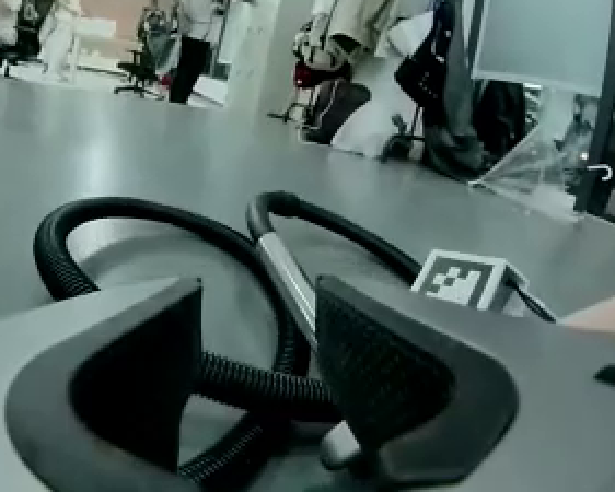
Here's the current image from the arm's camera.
the spot at pixel 524,121 camera distance: 2.31 m.
nearer of the spot at pixel 373,108 and the spot at pixel 141,211: The spot at pixel 141,211.
sensor-to-spot at pixel 469,14 distance: 1.80 m.
